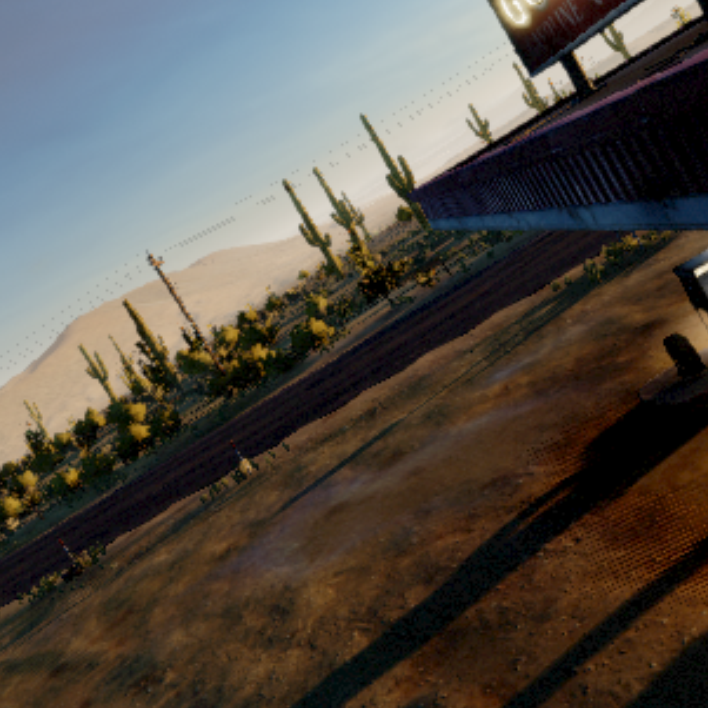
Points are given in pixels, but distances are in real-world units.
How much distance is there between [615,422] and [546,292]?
956 centimetres

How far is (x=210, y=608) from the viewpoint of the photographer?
14.5m

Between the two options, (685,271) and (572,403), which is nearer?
(685,271)

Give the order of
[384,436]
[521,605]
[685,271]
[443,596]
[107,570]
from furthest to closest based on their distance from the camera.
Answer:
[107,570] → [384,436] → [685,271] → [443,596] → [521,605]

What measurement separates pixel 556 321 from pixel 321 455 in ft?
22.1

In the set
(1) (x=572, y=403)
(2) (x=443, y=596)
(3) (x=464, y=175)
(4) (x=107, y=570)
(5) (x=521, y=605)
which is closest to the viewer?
(3) (x=464, y=175)

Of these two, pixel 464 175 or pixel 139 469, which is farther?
pixel 139 469

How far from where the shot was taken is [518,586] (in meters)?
9.67

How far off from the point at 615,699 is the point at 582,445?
224 inches

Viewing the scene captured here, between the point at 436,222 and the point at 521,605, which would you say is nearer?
the point at 521,605

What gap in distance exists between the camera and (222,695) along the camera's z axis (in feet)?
36.6

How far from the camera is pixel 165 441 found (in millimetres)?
35030

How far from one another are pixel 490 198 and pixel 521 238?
25.7 meters

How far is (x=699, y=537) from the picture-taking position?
8829mm

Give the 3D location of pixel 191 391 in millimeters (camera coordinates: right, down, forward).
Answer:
(-11138, 2566, 50258)

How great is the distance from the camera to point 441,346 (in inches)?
898

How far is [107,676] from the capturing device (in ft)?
47.0

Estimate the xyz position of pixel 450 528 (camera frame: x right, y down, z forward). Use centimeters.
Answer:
(147, 275, 1220)

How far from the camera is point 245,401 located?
1349 inches

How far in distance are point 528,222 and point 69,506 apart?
107 feet

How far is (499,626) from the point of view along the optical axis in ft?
30.0

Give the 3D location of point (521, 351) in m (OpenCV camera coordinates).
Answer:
(3.88, -0.06, 18.35)

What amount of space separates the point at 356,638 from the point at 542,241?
845 inches
